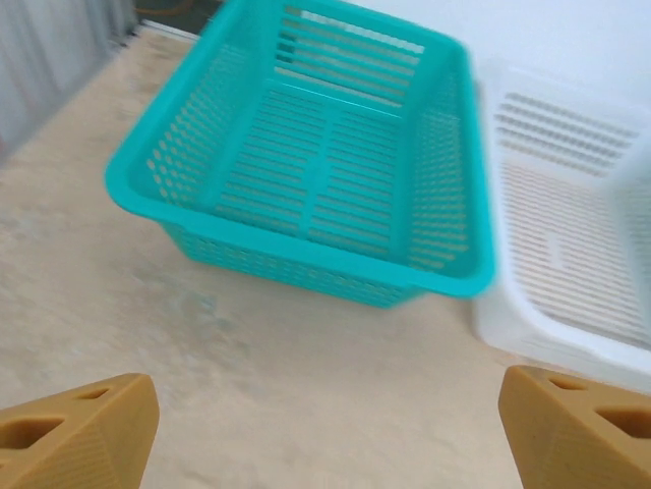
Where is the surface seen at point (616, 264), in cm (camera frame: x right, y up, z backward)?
(32.9, -2.5, -43.7)

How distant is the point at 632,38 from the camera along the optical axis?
499mm

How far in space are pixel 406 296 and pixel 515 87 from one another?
1.035 ft

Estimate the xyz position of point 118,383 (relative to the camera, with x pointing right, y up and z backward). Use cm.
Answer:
(-4.4, -3.1, -8.5)

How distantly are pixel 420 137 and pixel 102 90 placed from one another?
36.2 cm

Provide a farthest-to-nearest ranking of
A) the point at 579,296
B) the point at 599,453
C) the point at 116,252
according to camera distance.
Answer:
the point at 579,296 > the point at 116,252 > the point at 599,453

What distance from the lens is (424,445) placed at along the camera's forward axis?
292mm

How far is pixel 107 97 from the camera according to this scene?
432 mm

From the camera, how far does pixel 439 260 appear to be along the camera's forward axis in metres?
0.32

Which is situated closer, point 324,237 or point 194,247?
point 194,247

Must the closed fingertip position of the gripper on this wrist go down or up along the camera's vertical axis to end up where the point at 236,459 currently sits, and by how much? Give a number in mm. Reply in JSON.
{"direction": "down", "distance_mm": 111}

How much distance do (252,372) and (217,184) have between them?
0.18 m

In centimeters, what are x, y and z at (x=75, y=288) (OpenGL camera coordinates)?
(-19.1, -3.6, -30.5)

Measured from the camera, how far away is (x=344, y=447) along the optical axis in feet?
0.92

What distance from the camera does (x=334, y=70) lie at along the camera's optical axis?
49.0 centimetres

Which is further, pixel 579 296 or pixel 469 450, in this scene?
pixel 579 296

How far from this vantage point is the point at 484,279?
25.7cm

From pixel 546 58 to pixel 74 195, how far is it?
602 millimetres

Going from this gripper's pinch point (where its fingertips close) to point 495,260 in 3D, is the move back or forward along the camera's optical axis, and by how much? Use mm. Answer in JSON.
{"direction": "forward", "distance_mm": 174}

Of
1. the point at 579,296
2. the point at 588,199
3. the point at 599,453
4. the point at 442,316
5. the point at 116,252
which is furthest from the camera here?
the point at 588,199

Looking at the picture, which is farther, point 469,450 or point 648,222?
point 648,222

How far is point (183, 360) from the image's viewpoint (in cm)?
29.1

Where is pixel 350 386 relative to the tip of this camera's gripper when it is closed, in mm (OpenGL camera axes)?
(22, -77, -212)

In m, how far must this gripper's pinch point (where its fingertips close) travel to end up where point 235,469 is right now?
0.21

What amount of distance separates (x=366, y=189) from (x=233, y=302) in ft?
0.62

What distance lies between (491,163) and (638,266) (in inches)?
9.79

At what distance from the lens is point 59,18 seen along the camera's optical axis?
45.9cm
